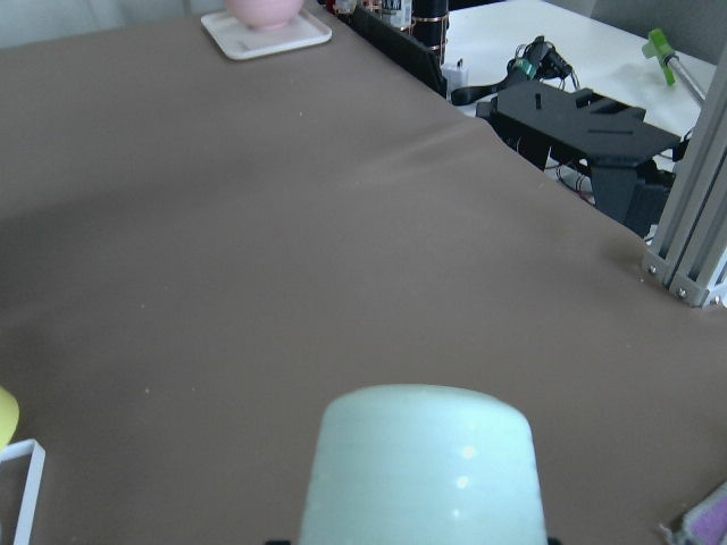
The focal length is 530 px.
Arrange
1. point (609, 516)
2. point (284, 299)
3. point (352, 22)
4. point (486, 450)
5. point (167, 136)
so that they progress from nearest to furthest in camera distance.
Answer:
1. point (486, 450)
2. point (609, 516)
3. point (284, 299)
4. point (167, 136)
5. point (352, 22)

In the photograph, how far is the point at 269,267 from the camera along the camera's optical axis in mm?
540

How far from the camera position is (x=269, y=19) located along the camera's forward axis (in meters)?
1.080

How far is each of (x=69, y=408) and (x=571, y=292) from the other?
44.3cm

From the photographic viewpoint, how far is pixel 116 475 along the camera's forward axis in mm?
377

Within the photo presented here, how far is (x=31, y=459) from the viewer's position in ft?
1.245

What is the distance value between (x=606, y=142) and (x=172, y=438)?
58.0cm

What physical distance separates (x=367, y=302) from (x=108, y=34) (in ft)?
3.501

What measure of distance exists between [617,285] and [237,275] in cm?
36.6

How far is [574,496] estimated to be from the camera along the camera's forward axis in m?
0.345

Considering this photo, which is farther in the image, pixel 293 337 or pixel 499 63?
pixel 499 63

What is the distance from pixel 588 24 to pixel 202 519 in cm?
143.4

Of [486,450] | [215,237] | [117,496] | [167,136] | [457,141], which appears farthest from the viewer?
[167,136]

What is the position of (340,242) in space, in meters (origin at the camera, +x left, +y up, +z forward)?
(0.027, 0.031, 0.564)

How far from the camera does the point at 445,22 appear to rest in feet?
3.619

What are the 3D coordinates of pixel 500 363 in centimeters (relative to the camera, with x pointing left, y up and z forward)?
(-11.1, -7.6, 43.0)

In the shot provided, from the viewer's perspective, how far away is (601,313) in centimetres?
46.3

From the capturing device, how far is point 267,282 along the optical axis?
52.3 cm

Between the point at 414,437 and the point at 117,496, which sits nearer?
the point at 414,437

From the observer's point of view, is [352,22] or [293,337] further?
[352,22]

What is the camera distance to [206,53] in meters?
1.046

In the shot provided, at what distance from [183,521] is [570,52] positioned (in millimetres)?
1232

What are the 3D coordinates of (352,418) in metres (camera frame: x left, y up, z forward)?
(0.003, -0.038, 0.134)
